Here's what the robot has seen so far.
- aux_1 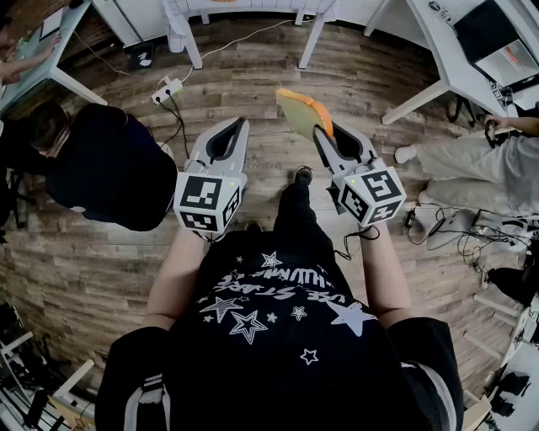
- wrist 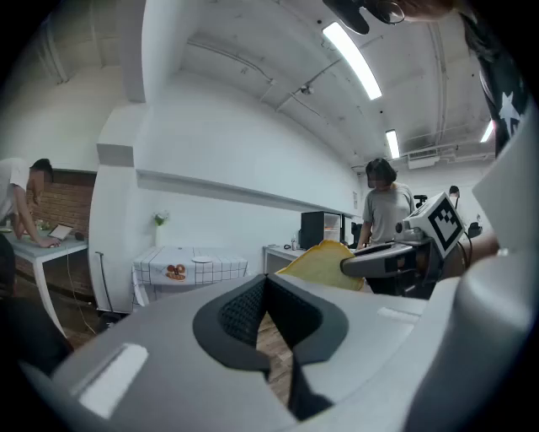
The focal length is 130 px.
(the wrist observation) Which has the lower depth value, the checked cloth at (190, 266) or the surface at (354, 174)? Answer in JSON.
{"answer": "checked cloth at (190, 266)"}
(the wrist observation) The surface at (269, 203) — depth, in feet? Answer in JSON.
{"answer_ft": 6.1}
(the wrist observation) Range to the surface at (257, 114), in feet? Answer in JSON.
{"answer_ft": 5.5}
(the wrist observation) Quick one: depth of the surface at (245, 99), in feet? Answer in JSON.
{"answer_ft": 5.1}
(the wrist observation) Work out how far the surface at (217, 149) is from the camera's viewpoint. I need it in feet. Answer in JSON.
{"answer_ft": 4.3}
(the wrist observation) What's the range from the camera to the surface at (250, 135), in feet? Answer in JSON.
{"answer_ft": 5.2}
